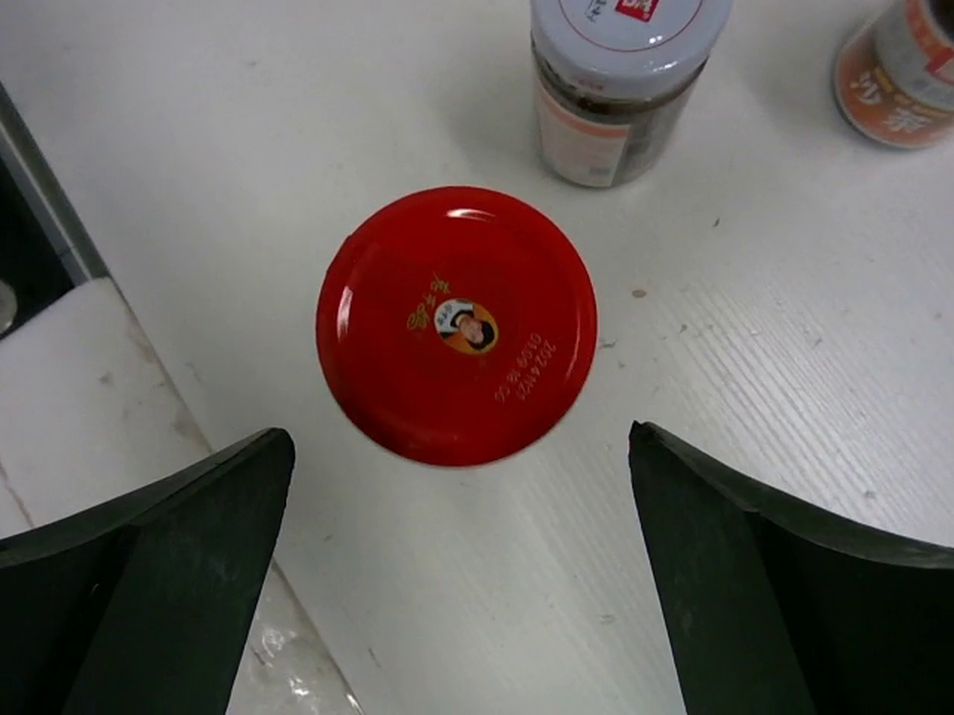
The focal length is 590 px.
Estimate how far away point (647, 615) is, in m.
0.252
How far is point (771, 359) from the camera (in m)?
0.256
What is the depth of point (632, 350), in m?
0.262
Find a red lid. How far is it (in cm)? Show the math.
Position in the image: (455, 326)
Opposite edges: (316, 326), (595, 326)
Size in pixels = 595 − 316 = 279 px
Real size ≈ 6.4 cm
Distance = focal length × real size ÷ size in pixels = 590 × 6.4 ÷ 279 = 13.5 cm
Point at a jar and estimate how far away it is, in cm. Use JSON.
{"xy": [620, 63], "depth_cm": 17.6}
